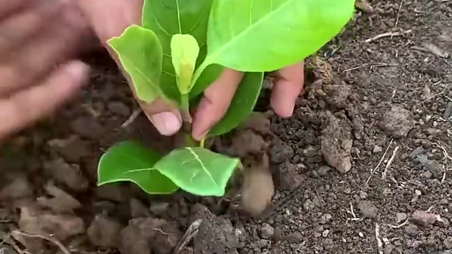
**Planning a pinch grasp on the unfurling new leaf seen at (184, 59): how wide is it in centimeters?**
1.6 centimeters.

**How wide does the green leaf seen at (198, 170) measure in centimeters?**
3.0 centimeters.

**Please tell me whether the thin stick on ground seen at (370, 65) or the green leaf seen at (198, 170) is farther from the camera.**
The thin stick on ground.

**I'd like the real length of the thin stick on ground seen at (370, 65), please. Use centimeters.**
4.8 centimeters.

